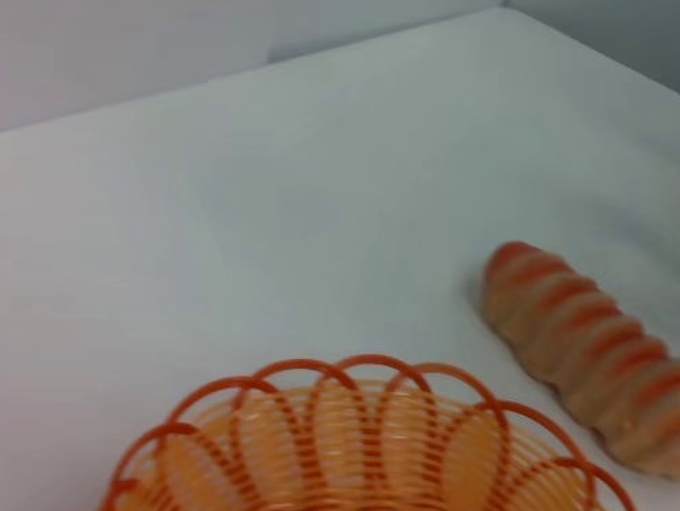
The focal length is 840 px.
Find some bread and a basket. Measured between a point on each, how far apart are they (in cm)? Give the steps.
Bread: at (615, 376), depth ≈ 36.5 cm
Basket: at (333, 473), depth ≈ 30.3 cm
Difference in the image plane ≈ 12.3 cm
Depth difference = 36.5 − 30.3 = 6.2 cm
Straight-line distance = √(difference in the image plane² + depth difference²) = √(12.3² + 6.2²) = 13.8 cm
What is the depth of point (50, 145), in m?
0.428
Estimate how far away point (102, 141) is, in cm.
44.6
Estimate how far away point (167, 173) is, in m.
0.440
